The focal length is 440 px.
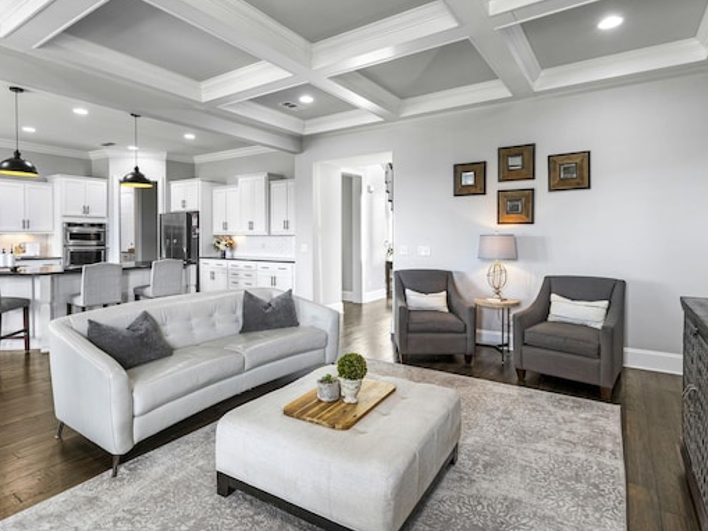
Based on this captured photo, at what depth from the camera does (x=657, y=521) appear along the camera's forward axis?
2.07 metres

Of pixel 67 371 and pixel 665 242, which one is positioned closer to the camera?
pixel 67 371

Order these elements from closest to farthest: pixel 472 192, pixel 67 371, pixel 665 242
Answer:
pixel 67 371, pixel 665 242, pixel 472 192

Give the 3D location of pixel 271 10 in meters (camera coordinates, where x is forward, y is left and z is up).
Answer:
(3.24, 0.61, 1.88)

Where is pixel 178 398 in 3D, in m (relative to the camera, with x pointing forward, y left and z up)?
(2.75, 1.11, -0.84)

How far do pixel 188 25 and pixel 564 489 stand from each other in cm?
399

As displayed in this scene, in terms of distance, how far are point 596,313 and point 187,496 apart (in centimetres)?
355

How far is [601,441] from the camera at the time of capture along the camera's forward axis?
9.24ft

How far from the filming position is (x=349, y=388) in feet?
7.49

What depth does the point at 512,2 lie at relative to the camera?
2945 millimetres

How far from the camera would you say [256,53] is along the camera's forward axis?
11.5 ft

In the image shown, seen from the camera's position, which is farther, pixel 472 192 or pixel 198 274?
pixel 198 274

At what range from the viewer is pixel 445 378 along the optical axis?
4.05 m

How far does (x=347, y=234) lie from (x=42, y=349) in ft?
17.5

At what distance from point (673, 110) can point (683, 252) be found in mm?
1325

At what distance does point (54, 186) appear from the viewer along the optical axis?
769cm

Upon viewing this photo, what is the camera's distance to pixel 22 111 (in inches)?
227

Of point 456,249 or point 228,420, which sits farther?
point 456,249

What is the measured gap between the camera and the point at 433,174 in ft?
18.1

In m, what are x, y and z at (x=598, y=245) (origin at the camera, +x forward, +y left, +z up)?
(4.54, -2.50, 0.20)

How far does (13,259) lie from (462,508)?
561cm

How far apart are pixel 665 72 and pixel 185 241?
7332 mm

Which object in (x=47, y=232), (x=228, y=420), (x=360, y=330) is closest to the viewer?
(x=228, y=420)
